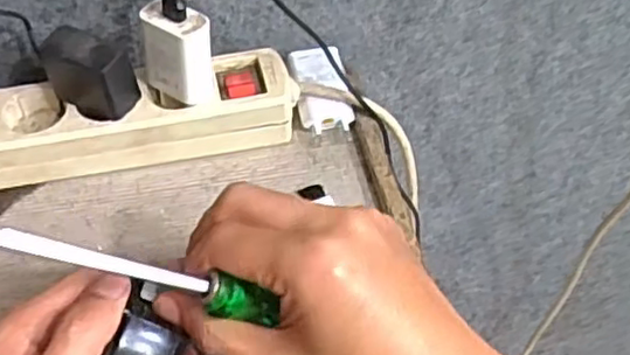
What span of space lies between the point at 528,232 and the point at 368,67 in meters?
0.30

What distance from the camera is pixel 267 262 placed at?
0.29 meters

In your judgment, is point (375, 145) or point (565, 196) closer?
point (375, 145)

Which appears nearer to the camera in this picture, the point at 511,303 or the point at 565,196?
the point at 565,196

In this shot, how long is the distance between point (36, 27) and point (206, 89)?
0.381 feet

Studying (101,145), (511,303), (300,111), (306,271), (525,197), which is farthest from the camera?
(511,303)

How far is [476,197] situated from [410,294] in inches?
15.97

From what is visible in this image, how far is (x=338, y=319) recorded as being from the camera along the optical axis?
0.29 m

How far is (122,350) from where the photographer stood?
32.7 cm

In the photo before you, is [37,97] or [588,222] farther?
[588,222]

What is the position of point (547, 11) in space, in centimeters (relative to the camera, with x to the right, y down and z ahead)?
(16.8, -12.1, 54.8)

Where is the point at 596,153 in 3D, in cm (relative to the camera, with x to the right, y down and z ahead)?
(25.3, -2.2, 68.5)

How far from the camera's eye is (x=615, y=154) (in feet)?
2.27

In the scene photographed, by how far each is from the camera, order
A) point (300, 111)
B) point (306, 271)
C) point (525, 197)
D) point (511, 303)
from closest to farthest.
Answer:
point (306, 271) → point (300, 111) → point (525, 197) → point (511, 303)

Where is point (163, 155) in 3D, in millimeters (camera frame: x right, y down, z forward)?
(-96, -14, 474)

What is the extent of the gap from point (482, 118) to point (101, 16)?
12.46 inches

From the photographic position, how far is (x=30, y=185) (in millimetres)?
463

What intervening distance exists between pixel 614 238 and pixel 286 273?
602mm

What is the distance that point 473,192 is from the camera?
692 millimetres

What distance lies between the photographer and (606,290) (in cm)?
88.2

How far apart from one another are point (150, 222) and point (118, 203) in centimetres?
2.6

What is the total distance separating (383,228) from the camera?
31.8 centimetres

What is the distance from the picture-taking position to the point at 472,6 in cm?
53.2
